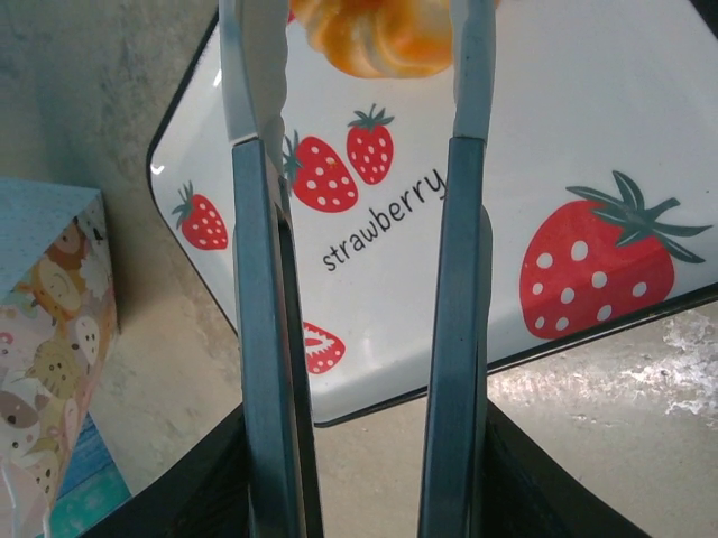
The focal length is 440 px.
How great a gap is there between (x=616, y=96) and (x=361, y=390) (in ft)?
0.783

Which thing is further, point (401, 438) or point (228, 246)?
point (228, 246)

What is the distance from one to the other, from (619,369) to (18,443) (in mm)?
371

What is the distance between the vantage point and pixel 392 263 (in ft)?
0.886

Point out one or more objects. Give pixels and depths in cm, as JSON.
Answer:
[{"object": "roll", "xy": [370, 34], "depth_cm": 17.6}]

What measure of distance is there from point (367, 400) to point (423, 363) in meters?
0.058

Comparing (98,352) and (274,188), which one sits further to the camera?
(98,352)

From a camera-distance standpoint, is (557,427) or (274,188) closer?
(274,188)

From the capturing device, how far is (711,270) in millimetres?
169

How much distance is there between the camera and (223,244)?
0.363m

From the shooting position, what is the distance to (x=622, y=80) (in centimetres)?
17.1

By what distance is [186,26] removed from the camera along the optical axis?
305 mm

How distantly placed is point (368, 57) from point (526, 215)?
10.4 centimetres

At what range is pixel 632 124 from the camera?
0.174 m

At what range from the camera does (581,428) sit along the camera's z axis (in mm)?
238

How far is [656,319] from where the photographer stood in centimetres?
18.3

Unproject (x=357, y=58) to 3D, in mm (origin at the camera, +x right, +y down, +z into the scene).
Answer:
(-1, -88, 185)

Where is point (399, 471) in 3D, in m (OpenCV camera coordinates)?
(0.032, 0.159, 0.339)
